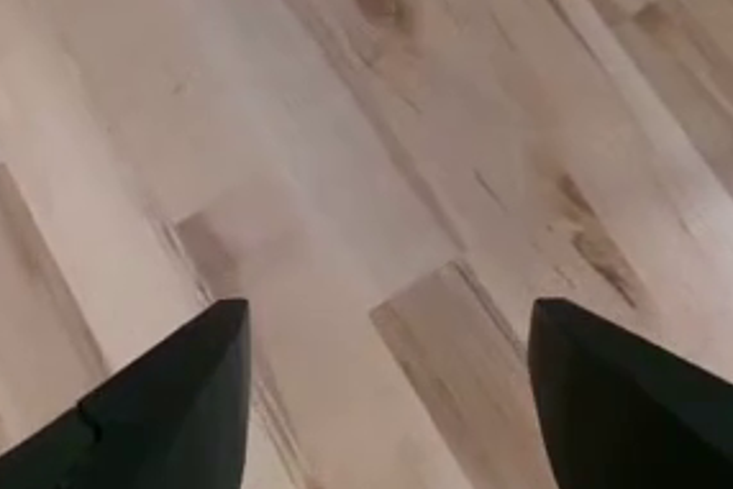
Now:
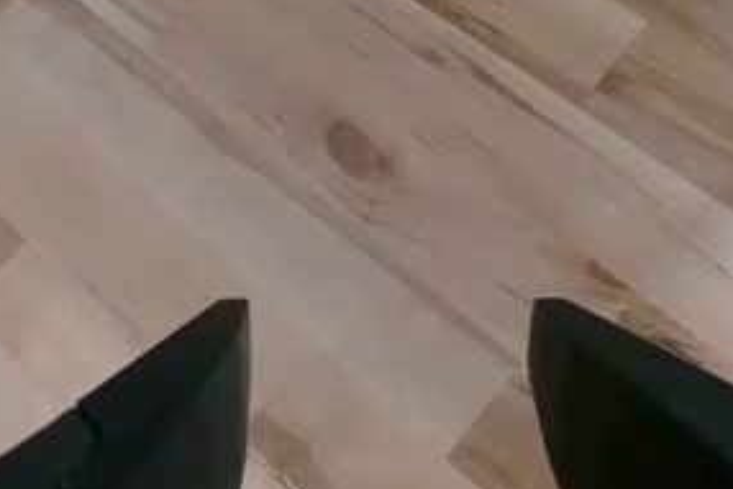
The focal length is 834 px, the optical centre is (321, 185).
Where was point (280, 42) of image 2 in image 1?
out of view
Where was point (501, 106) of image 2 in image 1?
[536, 1]
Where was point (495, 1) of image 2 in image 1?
out of view
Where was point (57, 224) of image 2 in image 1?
out of view
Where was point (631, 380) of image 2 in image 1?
on the gripper
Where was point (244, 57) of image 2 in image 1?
out of view
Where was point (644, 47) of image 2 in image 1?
out of view
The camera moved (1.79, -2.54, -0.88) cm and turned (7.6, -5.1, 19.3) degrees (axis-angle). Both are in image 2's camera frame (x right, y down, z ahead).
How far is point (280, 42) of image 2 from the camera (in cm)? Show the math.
Same point in image 1: out of view, so can't triangulate
Depth by eye ≈ 35.3 cm
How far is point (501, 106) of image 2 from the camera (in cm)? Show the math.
Same point in image 1: (536, 1)
Lens distortion: small
Corrected for the turn = (536, 1) rotated by (-7.6, 5.1, -19.3) degrees = (554, 37)
Parallax in y = 37 - 106 = -69 px
Pixels from centre = 37 - 185 = -148 px
Depth = (focal length * move down - pixels from centre * move ahead) / parallax = (834 * (-2.54) - (-148) * (-0.88)) / (-69) = (-2118.36 - 130.24) / (-69) = -2248.6 / (-69) = 32.6 cm
